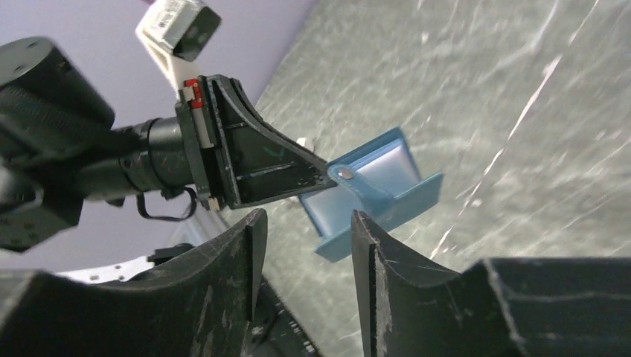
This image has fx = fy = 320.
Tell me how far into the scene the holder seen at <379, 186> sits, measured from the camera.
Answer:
9.5 inches.
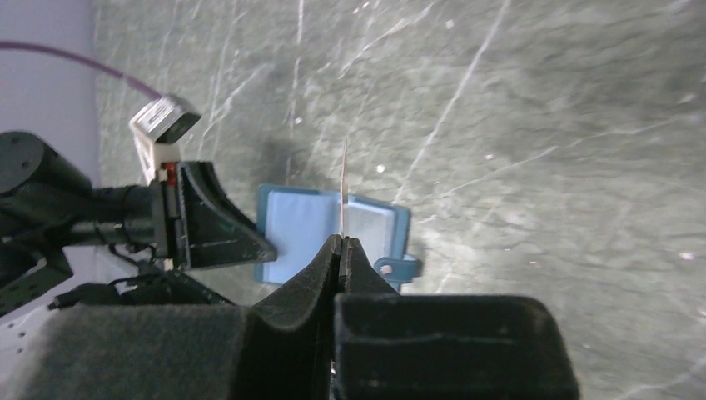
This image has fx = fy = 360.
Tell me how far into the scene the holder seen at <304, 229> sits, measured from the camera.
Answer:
14.2 inches.
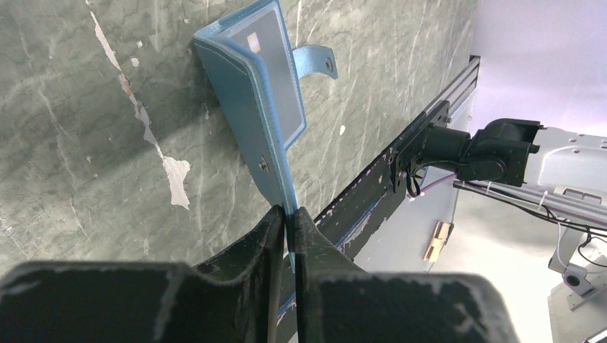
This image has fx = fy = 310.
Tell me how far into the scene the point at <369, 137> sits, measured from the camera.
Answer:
14.4 inches.
